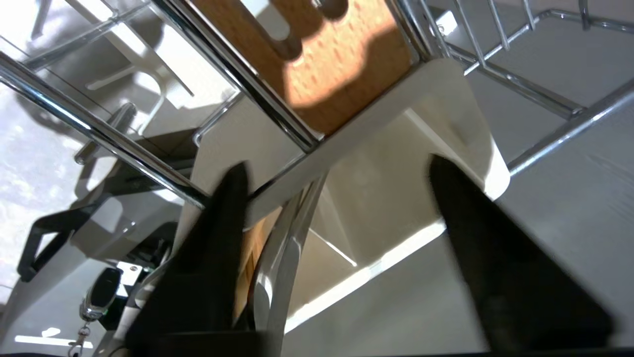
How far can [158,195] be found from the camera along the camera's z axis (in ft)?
1.83

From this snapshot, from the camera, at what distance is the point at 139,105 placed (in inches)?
30.77

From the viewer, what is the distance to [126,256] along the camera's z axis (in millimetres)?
651

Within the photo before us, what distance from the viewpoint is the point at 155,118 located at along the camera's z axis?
0.78 metres

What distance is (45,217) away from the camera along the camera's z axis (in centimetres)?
59.1

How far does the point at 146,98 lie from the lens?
77.3 cm

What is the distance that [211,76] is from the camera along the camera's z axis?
28.25 inches
